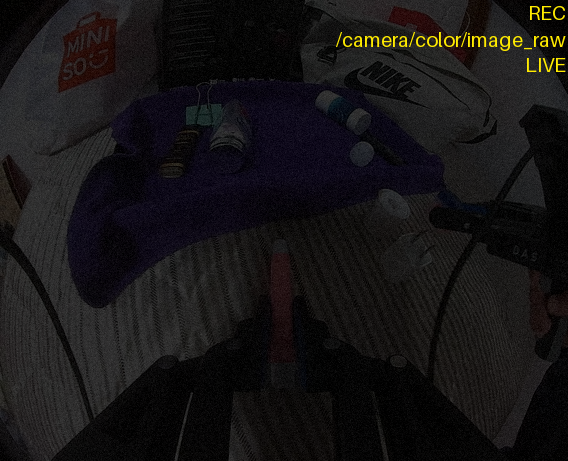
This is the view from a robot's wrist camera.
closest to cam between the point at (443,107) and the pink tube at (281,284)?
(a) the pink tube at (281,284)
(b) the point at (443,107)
(a)
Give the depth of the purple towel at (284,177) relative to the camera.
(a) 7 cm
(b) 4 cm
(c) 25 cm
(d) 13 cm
(d)
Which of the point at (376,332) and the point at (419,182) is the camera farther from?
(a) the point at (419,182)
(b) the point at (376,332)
(a)
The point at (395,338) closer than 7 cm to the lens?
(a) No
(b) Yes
(a)
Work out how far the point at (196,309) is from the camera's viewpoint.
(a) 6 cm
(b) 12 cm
(b)
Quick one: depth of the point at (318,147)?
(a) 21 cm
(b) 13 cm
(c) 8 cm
(a)
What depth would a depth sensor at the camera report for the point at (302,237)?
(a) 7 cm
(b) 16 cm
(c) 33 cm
(b)
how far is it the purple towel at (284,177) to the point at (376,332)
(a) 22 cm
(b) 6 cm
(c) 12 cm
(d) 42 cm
(c)
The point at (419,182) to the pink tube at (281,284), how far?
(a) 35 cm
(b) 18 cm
(b)
